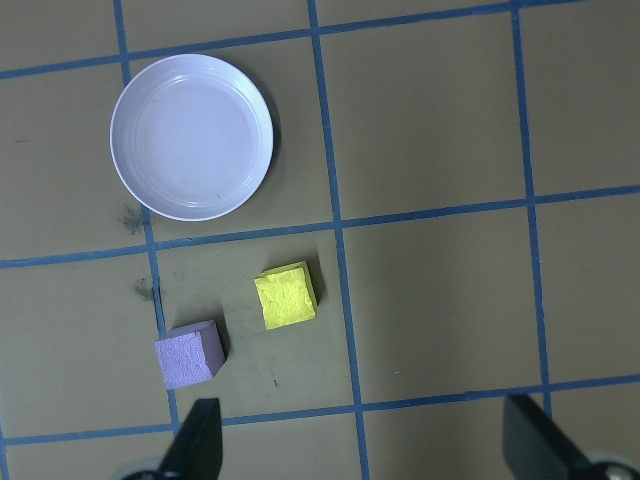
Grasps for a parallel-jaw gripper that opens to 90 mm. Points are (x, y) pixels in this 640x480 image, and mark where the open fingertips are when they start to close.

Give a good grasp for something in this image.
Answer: [[256, 299], [321, 283]]

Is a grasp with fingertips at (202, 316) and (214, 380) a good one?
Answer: Yes

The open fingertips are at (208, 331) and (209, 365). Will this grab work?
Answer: No

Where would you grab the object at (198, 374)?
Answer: [[191, 316], [196, 387]]

